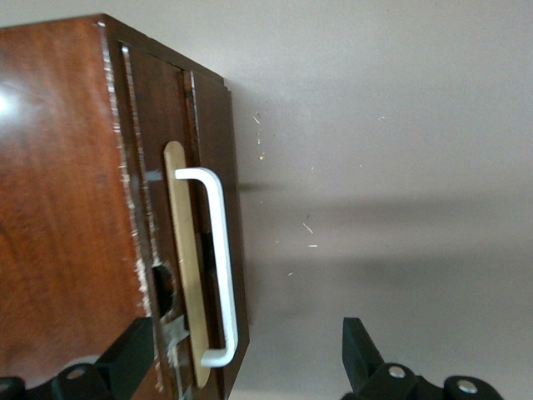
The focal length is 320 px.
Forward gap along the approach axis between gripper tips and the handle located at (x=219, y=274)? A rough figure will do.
3 inches
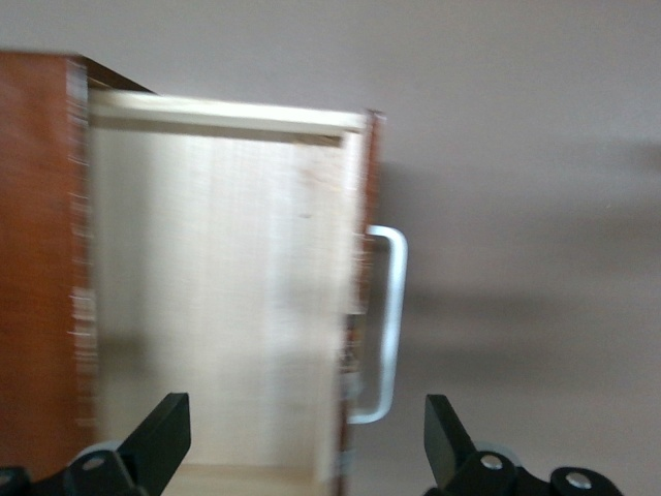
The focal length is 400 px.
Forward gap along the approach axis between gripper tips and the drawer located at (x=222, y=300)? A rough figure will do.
7 inches
